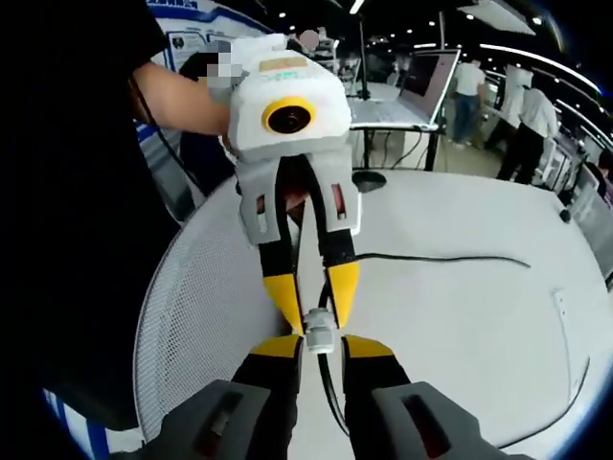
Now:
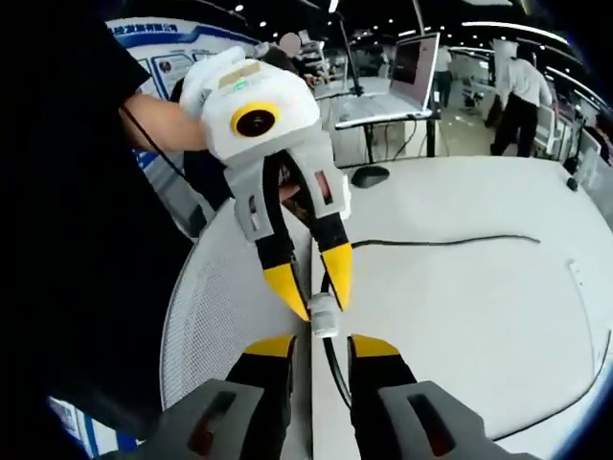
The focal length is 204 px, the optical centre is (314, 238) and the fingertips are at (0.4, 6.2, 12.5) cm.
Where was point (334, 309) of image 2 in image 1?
[331, 326]
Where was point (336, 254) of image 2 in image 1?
[342, 271]
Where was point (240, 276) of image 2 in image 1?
[224, 268]
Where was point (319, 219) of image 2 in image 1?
[329, 233]
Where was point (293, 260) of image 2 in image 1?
[295, 269]
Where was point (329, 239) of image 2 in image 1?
[336, 254]
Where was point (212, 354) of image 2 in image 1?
[188, 349]
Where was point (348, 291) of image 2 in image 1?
[348, 309]
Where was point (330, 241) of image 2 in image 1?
[338, 257]
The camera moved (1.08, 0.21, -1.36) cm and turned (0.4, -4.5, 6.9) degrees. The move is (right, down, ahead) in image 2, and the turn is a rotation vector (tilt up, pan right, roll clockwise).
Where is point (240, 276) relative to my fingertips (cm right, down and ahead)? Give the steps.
Match in image 1: (224, 268)
Lens distortion: small
Corrected for the turn = (224, 268) rotated by (-0.4, 4.5, -6.9) degrees = (247, 278)
Parallax in x = 247 - 240 = 7 px, too small to triangulate
Depth by eye: about 27.5 cm
Right of the camera: about -10.6 cm
Down from the camera: about 5.4 cm
Offset = (right, down, depth) - fingertips = (-10.6, 5.4, 27.5) - (0.4, 6.2, 12.5) = (-11.0, -0.8, 15.0) cm
Between the fingers? no
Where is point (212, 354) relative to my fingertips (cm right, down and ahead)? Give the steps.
Match in image 1: (188, 349)
Lens distortion: too large to triangulate
Depth by eye: about 18.8 cm
Right of the camera: about -12.0 cm
Down from the camera: about 13.5 cm
Offset = (right, down, depth) - fingertips = (-12.0, 13.5, 18.8) - (0.4, 6.2, 12.5) = (-12.4, 7.3, 6.3) cm
Between the fingers? no
